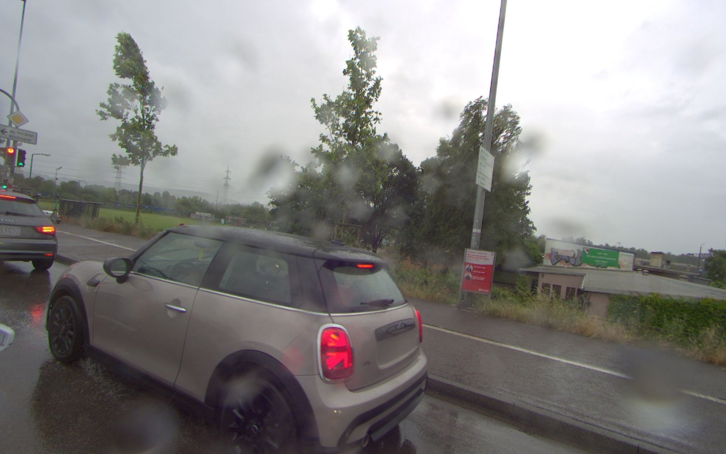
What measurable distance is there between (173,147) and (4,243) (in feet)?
38.1

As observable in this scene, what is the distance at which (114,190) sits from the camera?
68.5ft

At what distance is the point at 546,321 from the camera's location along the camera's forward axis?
23.9 feet

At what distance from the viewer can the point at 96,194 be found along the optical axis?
2053cm

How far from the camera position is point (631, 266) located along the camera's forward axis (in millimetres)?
46787

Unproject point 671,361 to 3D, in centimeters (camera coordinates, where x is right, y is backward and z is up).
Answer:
(473, -576, -185)

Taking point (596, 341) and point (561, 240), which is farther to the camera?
point (561, 240)

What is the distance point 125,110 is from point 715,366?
68.0 feet

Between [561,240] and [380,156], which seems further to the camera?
[561,240]

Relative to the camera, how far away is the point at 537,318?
7399 millimetres

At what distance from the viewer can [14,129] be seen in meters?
18.1

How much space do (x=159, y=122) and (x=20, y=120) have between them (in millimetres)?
6763

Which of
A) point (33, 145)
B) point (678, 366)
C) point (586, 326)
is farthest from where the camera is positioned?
point (33, 145)

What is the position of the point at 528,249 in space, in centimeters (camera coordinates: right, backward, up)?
(2281, -5196, -165)

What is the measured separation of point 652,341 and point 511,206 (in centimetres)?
3095

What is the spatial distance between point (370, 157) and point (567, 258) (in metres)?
48.3

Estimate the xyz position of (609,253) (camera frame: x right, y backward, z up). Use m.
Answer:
(31.47, -48.02, -2.05)

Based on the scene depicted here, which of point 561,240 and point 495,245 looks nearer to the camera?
point 495,245

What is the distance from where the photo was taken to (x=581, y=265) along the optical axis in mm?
49537

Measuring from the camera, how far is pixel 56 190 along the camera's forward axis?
1948cm

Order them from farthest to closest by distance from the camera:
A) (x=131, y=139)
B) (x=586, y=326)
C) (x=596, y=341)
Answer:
(x=131, y=139) → (x=586, y=326) → (x=596, y=341)

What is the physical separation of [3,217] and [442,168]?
98.2 feet

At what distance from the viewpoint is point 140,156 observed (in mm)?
17692
